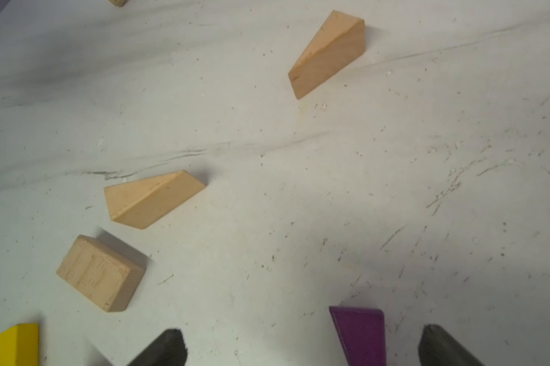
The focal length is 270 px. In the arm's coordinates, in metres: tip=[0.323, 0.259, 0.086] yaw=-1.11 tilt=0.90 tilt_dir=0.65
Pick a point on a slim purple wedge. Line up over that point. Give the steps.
Slim purple wedge: pixel (363, 352)
Going straight down, the gripper lands at: (328, 333)
Offset right in the picture ≈ 0.020 m
Offset up in the picture ≈ -0.007 m
Picture right, in the arm's axes = (cos(yaw), sin(yaw)) = (cos(-1.11), sin(-1.11)) = (0.445, -0.896)
Picture up, in the arm's axes = (-sin(yaw), cos(yaw)) = (0.896, 0.445)
Move = offset right · picture right + offset up · picture up = 0.020 · (0.445, -0.896) + (-0.007) · (0.896, 0.445) = (0.003, -0.021) m
New position = tip + move = (0.323, 0.259) + (0.003, -0.021) = (0.326, 0.238) m
Length of the move = √(0.003² + (-0.021)²) = 0.021 m
Lined up before moving (within 0.02 m)? 0.021 ≥ 0.02, so no
